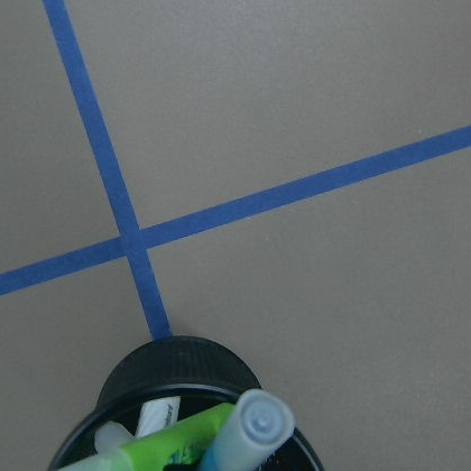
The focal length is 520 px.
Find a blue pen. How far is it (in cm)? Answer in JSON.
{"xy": [259, 426], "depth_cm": 10.9}
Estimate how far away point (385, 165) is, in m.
0.25
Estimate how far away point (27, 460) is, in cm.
24.3
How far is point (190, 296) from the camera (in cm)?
24.9
